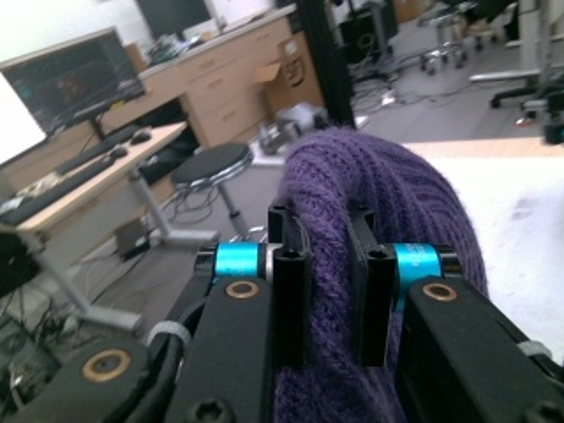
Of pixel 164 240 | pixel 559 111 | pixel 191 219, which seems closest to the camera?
pixel 559 111

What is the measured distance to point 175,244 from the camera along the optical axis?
218.1 cm

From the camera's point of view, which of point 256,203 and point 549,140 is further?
point 256,203

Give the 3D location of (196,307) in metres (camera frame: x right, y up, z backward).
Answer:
(-0.017, -0.019, -0.075)

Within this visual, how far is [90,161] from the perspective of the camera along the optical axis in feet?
5.623

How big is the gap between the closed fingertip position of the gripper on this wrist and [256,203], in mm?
2204

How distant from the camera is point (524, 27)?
2357mm

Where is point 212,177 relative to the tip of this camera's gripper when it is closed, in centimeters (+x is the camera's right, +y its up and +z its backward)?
(-24.6, 12.4, -118.6)

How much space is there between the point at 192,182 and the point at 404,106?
207.6 cm

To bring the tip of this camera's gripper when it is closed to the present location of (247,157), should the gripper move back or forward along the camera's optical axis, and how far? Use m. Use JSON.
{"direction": "forward", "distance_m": 1.256}

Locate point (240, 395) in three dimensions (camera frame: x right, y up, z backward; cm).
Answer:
(-0.5, -2.3, -4.8)

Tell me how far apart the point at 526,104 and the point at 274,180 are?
1467 mm

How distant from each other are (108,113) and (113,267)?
0.988 m

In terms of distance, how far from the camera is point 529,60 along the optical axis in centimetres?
244.5

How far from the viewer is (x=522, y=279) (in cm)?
42.8

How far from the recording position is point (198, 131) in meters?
3.047

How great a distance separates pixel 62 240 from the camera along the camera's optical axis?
1.711 metres

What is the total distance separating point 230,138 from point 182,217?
1.011 metres

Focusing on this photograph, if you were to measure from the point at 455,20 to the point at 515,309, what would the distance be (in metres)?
3.568

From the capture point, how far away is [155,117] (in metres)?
2.794

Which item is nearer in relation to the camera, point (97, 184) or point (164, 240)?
point (97, 184)

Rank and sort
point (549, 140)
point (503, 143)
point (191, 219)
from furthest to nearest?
point (191, 219)
point (503, 143)
point (549, 140)

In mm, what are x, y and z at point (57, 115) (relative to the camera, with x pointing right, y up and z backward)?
(-1004, 429, -1692)

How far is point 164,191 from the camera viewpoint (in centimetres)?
291.8

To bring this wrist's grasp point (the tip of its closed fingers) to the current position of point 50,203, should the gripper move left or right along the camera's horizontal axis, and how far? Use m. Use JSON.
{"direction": "left", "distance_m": 0.839}

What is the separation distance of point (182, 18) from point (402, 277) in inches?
142.40

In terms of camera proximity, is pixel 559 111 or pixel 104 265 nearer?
pixel 559 111
